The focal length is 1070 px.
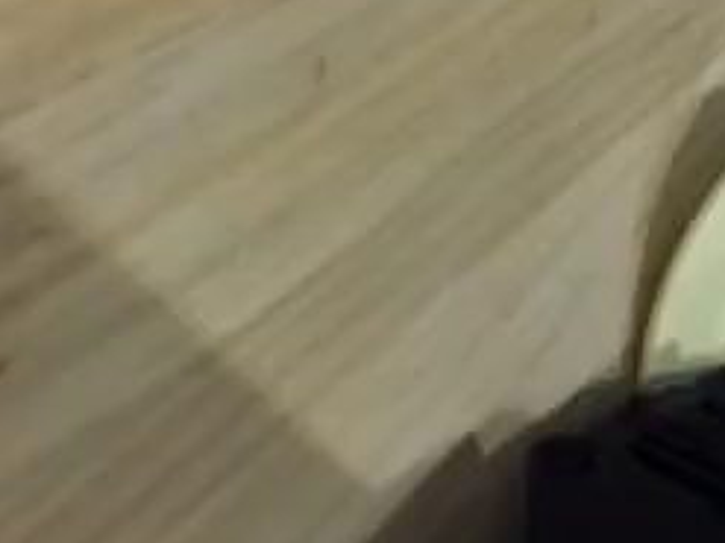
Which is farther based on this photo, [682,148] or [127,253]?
[682,148]

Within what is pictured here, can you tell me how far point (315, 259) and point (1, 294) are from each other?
3.9 cm

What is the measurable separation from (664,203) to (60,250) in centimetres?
11.1

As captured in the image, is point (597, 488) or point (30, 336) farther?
point (597, 488)

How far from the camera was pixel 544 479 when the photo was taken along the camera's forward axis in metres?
0.16

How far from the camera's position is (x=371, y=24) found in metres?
0.13

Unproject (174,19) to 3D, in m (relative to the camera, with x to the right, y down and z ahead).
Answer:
(-0.018, -0.025, 0.111)

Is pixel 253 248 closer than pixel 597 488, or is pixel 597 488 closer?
pixel 253 248

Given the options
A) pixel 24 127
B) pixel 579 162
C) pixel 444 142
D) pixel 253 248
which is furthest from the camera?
pixel 579 162

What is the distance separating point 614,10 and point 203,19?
85 mm

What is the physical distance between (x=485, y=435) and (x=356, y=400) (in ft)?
0.10

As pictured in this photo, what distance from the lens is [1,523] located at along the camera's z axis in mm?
102

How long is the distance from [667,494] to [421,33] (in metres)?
0.07

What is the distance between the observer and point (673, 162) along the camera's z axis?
0.18m

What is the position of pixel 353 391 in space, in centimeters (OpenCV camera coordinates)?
(-0.1, 1.5, 13.5)

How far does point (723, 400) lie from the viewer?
169 millimetres

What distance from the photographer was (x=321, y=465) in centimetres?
13.2

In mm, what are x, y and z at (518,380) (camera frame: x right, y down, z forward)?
(24, 17, 162)

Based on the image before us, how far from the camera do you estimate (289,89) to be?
0.404ft

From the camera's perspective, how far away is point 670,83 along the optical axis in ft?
0.63

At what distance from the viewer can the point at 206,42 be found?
11.4cm

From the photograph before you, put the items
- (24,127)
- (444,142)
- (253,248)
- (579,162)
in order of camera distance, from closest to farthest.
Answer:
(24,127)
(253,248)
(444,142)
(579,162)

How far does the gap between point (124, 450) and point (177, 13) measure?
0.145 feet
